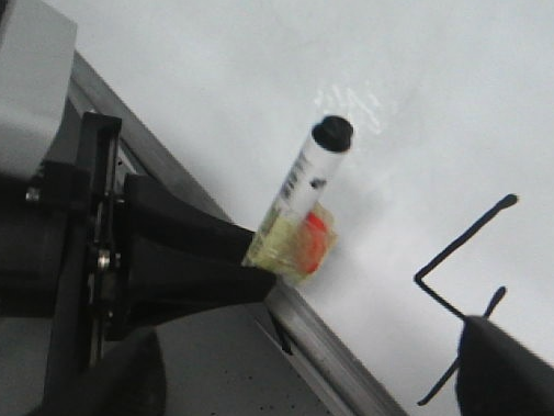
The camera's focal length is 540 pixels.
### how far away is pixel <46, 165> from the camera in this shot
20.3 cm

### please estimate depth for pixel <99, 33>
42.4 cm

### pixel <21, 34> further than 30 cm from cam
No

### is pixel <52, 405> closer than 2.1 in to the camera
No

